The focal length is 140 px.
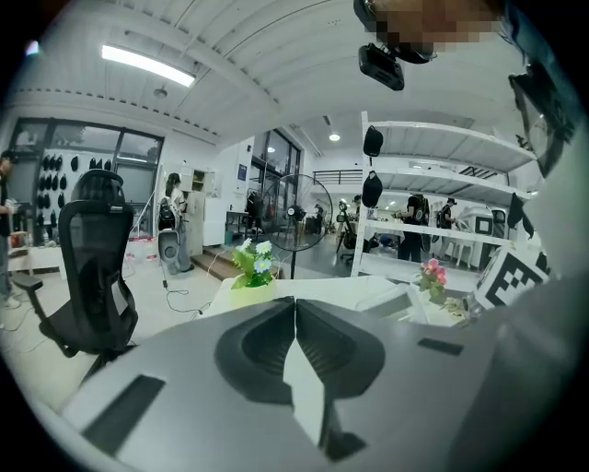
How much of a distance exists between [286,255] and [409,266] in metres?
1.94

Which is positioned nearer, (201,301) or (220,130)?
(201,301)

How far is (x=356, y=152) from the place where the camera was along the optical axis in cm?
609.8

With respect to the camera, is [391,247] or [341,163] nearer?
[391,247]

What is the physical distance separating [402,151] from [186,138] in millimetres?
3815

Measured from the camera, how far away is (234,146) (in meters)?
3.23

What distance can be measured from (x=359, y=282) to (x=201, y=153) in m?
3.71

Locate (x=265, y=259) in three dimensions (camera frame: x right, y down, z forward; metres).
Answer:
(-0.059, 0.052, 0.274)

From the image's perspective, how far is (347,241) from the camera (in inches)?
93.91

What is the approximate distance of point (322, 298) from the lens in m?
0.39

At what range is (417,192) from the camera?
3.878ft

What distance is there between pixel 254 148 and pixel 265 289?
16.951ft

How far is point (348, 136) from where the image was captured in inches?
207.53

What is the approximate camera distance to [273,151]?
5.12 m

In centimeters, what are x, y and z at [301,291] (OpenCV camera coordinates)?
(2.2, 18.3, 41.7)

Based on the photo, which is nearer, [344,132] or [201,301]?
[201,301]

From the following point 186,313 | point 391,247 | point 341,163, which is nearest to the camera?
point 186,313

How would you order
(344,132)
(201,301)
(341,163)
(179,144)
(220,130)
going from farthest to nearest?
(341,163) → (344,132) → (220,130) → (179,144) → (201,301)

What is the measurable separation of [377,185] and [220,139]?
3570 mm

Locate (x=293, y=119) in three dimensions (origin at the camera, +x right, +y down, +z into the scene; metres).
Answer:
(-0.023, -1.831, 1.849)

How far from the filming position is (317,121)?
4601 millimetres

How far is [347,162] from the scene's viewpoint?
641.3cm

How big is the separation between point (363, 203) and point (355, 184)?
638.7cm
